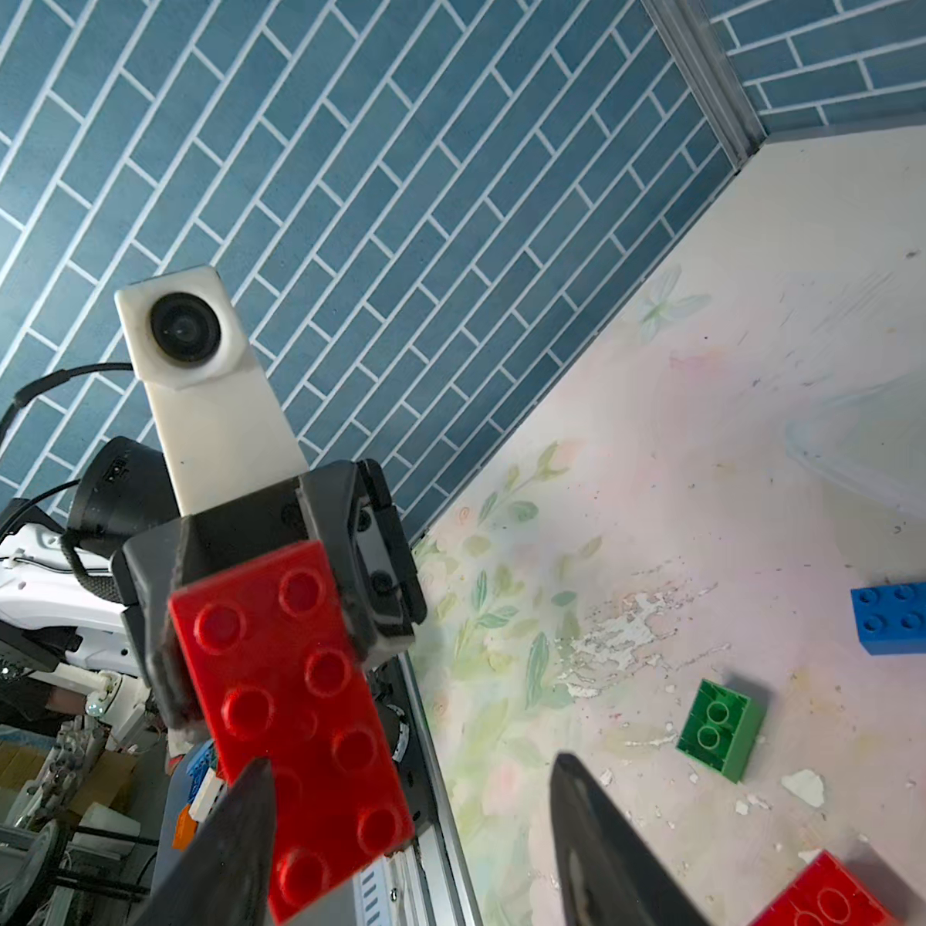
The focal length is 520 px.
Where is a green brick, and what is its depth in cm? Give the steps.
Location: (722, 724)
Endpoints: (707, 765), (735, 692)
Apparent size = sqrt((735 - 707)^2 + (765 - 692)^2) = 78 px
Physical size: about 4.9 cm
Distance from the camera = focal length * physical size / apparent size = 520 * 4.9 / 78 = 32.7 cm
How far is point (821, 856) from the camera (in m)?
0.270
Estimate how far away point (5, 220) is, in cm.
56.5
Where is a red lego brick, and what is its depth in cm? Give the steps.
Location: (285, 718)
Endpoints: (219, 756), (374, 705)
Apparent size = sqrt((374 - 219)^2 + (756 - 705)^2) = 163 px
Physical size: about 3.1 cm
Distance from the camera = focal length * physical size / apparent size = 520 * 3.1 / 163 = 9.9 cm
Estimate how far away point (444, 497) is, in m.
0.818
